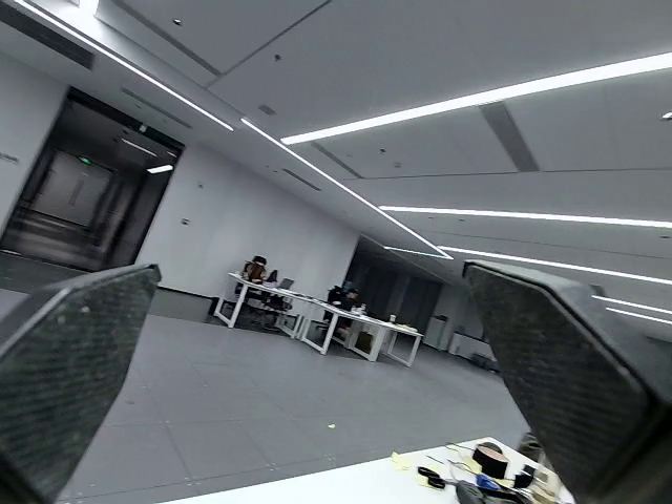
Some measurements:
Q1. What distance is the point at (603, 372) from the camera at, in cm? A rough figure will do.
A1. 5 centimeters

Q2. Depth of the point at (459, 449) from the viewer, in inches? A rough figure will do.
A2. 40 inches

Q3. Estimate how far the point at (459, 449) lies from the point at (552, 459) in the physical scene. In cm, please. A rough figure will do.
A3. 115 centimeters

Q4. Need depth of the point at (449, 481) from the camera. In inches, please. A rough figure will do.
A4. 30 inches

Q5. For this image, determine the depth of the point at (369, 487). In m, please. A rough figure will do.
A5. 0.62 meters

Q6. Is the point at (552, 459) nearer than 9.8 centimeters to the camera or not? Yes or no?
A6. yes

